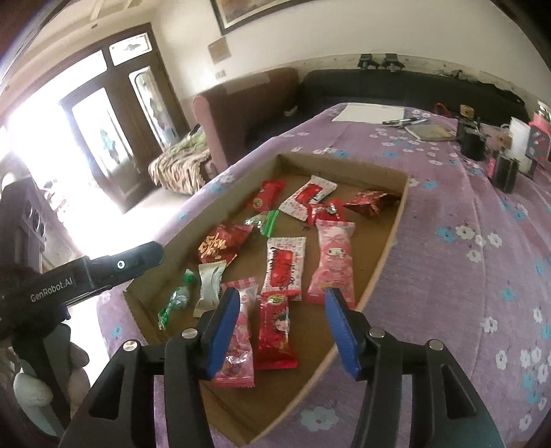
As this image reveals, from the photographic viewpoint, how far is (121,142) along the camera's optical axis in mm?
2016

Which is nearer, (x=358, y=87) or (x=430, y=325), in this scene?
(x=430, y=325)

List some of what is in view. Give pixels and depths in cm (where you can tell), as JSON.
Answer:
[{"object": "red packet", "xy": [275, 331], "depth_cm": 14.5}, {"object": "shallow cardboard tray", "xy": [385, 255], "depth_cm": 14.9}, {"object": "purple cloth", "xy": [465, 275]}, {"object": "notebook", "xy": [427, 131], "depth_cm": 35.9}]

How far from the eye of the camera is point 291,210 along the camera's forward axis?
0.820 feet

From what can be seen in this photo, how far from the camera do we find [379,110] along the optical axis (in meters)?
0.490

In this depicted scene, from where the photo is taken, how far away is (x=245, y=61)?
1628 millimetres

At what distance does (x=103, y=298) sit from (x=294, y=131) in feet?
1.681

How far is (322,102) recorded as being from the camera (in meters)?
1.342

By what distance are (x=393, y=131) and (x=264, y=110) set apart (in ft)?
3.984

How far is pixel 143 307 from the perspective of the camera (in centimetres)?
19.5

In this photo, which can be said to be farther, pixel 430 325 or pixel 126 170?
pixel 126 170

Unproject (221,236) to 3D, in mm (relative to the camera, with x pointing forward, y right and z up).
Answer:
(228, -65, 0)

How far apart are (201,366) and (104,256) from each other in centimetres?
10.0

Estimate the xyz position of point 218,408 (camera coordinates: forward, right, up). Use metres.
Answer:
(0.111, -0.045, -0.124)

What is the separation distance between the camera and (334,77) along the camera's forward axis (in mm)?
1216

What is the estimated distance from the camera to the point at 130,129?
2.053 m

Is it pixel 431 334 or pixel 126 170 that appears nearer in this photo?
pixel 431 334

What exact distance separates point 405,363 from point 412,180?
0.275m
